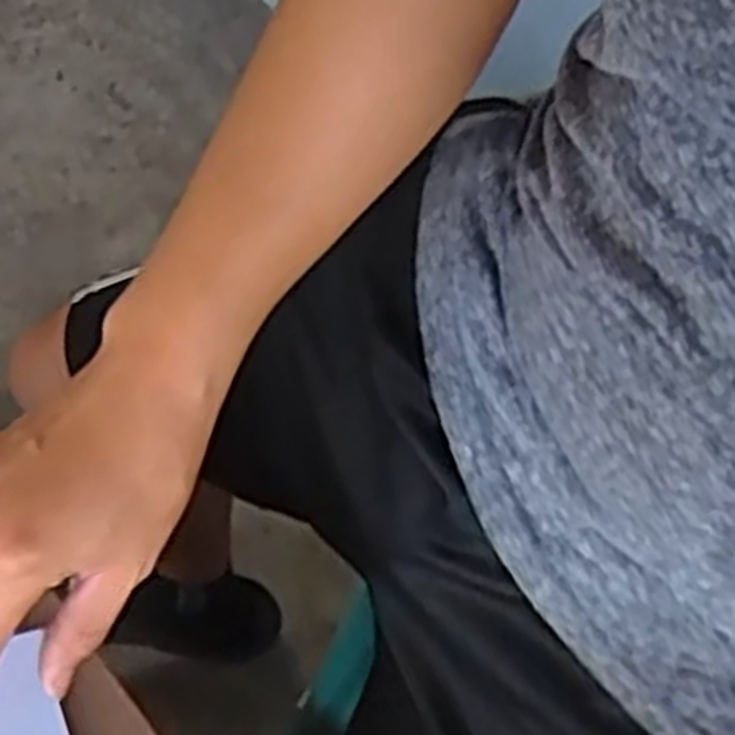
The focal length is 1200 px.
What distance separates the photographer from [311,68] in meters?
0.47

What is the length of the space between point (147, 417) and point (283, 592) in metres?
0.83

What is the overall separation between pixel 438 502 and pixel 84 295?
0.33 metres

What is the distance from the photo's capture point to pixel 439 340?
0.55 metres

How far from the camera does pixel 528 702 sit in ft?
1.73

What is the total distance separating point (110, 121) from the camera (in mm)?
1557

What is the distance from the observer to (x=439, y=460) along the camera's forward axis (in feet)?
1.75

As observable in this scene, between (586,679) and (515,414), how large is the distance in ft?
0.36

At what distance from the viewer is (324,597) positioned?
1.29m

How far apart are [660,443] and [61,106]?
1.30 meters

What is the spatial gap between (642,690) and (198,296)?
0.23 meters

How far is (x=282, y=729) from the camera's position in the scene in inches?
49.93

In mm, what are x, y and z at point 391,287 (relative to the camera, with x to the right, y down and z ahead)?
(11, -38, 565)

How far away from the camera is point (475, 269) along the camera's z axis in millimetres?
535

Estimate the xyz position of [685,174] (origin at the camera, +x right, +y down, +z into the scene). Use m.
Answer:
(0.098, -0.061, 0.379)

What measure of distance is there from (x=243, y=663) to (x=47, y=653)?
0.76 m

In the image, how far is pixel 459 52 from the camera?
1.598 feet

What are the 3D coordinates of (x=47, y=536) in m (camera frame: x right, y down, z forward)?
(-0.119, 0.062, 0.446)
